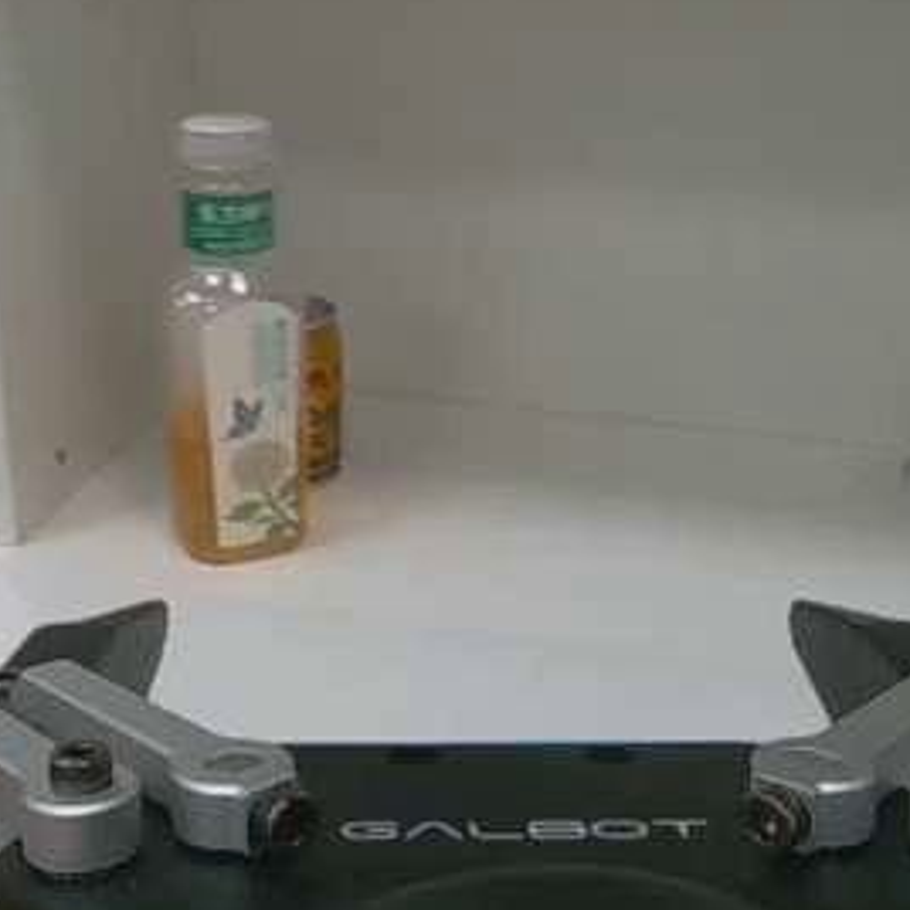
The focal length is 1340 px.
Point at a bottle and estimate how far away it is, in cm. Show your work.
Location: (239, 487)
Edge pixels: (228, 116), (237, 561)
Apparent span = sqrt((237 - 228)^2 + (561 - 116)^2) = 445 px
Real span ≈ 20.3 cm
Depth = focal length * real span / apparent span = 1340 * 20.3 / 445 = 61.1 cm
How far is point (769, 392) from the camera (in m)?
0.76
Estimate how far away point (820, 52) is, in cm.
70.1
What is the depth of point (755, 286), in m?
0.75
